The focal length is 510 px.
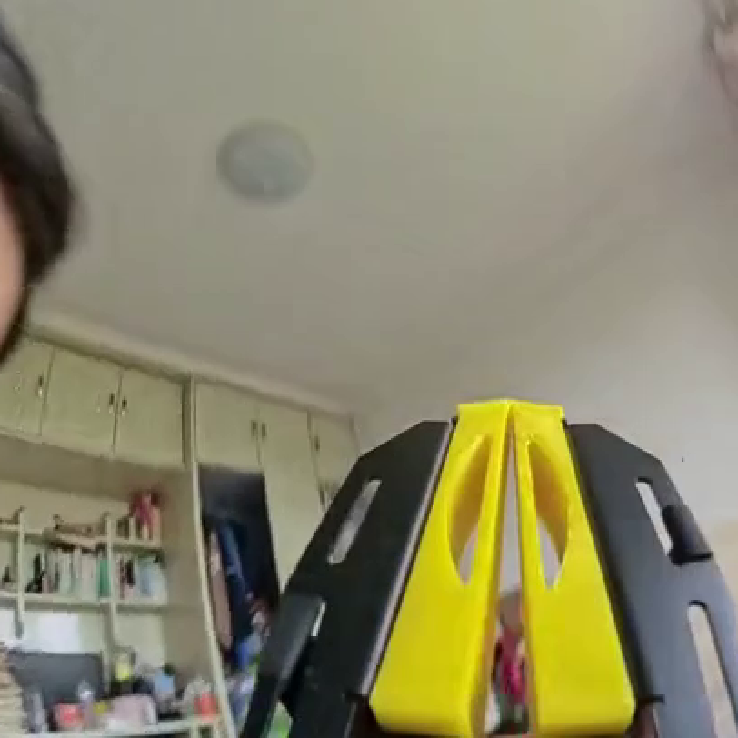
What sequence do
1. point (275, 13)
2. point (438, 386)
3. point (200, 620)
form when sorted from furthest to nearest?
point (438, 386), point (200, 620), point (275, 13)

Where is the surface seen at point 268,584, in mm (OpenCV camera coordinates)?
(-866, 1670, 3885)

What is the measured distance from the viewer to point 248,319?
4.14m

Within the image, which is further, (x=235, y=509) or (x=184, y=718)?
(x=235, y=509)

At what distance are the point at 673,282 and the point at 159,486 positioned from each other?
4.36 meters

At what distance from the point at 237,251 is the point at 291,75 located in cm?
130.4

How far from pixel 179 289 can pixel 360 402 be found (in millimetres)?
2258

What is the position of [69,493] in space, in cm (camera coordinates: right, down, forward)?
(-251.6, 93.6, 388.8)

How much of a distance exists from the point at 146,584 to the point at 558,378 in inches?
145.14

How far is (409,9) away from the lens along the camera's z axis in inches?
94.83

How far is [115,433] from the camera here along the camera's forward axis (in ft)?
12.29

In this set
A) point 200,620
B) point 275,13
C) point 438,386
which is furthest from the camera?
point 438,386

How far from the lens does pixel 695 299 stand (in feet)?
10.05

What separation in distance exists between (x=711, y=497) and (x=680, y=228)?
6.669ft

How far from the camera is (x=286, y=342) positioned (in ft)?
14.49

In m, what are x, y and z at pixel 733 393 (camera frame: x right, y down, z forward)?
(2.312, 0.121, 2.698)

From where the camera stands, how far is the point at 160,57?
245.6 centimetres

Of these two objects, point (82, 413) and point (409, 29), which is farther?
point (82, 413)

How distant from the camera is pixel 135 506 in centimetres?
414.1

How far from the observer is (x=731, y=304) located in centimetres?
284.6

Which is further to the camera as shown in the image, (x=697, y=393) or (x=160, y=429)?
(x=160, y=429)

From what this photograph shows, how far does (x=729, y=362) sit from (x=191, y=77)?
3703 mm

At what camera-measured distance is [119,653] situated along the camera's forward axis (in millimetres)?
3320
